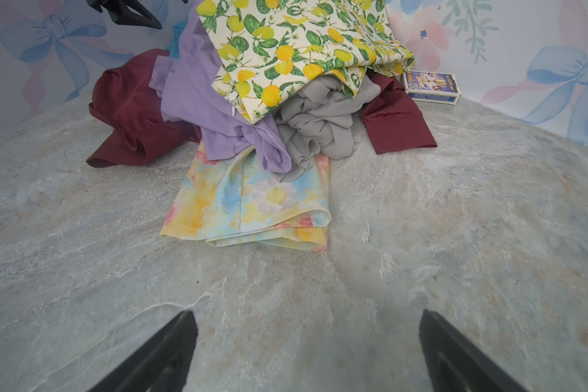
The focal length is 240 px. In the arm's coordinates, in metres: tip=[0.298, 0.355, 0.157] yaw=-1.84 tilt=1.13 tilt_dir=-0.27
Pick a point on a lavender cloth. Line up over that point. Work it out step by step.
Lavender cloth: at (183, 77)
Spot straight below the gripper: (302, 357)
Gap right in the image ≈ -0.161 m
Gap up in the image ≈ 0.286 m
Image right, in the arm's axes = (cos(yaw), sin(yaw)) = (cos(-1.84), sin(-1.84)) = (-0.266, -0.964)
Image up, in the arm's axes = (-sin(yaw), cos(yaw)) = (0.964, -0.266)
Move = gap right × image right + gap up × image up = -0.161 × (-0.266, -0.964) + 0.286 × (0.964, -0.266) = (0.319, 0.079) m
New position = tip + move = (0.298, 0.355) + (0.319, 0.079) = (0.617, 0.434) m
Distance to move = √(0.319² + 0.079²) = 0.329 m
Lined up before moving (within 0.02 m)? 0.329 ≥ 0.02, so no
